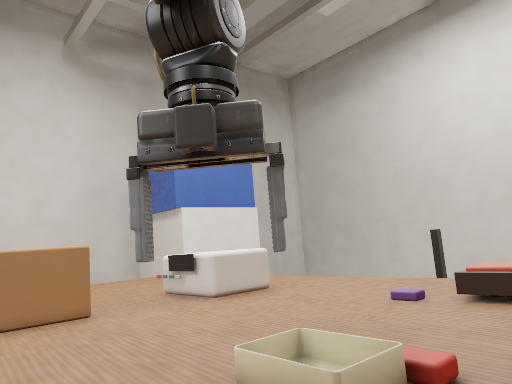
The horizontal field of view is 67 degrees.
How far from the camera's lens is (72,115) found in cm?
440.1

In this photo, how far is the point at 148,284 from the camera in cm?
207.3

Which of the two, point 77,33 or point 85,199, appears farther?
point 85,199

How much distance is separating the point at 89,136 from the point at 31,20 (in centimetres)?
137.1

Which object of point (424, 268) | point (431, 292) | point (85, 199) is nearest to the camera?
point (431, 292)

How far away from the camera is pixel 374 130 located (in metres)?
5.512

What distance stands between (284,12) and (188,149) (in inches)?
199.88

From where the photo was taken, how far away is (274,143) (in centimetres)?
34.0

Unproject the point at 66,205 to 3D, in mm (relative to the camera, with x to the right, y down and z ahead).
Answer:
(-2047, 146, 4215)

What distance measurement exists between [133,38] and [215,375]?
528.1 cm

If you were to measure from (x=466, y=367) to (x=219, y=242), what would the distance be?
3545 millimetres

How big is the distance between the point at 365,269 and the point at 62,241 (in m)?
3.928

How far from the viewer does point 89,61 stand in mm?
4623

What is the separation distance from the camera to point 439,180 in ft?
15.746

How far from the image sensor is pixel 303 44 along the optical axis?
570.9cm

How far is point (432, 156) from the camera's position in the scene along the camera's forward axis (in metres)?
4.873

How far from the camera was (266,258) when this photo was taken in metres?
1.437

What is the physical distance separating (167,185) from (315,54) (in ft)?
11.498

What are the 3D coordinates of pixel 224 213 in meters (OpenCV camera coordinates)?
(-0.326, 0.222, 4.036)

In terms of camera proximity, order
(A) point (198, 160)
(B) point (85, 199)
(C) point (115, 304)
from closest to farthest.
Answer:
(A) point (198, 160) → (C) point (115, 304) → (B) point (85, 199)

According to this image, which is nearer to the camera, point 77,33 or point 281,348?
point 281,348

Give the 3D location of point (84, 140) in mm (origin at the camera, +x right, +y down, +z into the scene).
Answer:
(-1953, -586, 4444)

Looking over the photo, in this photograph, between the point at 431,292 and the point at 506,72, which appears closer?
the point at 431,292
